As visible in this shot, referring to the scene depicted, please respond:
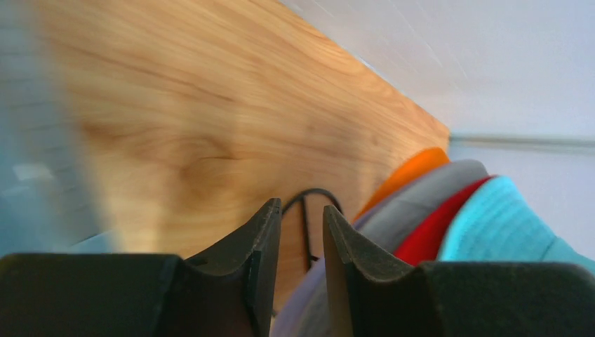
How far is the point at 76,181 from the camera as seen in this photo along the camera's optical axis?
160 mm

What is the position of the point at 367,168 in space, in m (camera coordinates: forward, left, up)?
(0.417, -0.088, 0.005)

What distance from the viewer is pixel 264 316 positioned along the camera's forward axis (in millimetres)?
92

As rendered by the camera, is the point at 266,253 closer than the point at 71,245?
Yes

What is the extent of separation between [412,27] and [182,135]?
0.732ft

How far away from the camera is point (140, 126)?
7.19 inches

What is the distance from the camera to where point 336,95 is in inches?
13.39

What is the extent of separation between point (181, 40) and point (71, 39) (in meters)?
0.061

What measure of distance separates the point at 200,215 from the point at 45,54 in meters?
0.127

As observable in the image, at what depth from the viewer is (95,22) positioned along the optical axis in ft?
0.521

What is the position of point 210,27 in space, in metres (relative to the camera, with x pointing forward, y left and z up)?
(0.211, 0.065, 0.101)

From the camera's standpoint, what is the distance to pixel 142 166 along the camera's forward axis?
18.6 centimetres

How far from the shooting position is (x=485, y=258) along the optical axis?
0.179m

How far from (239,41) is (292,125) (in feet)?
0.293

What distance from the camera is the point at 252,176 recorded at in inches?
10.11

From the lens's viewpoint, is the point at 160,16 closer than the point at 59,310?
No
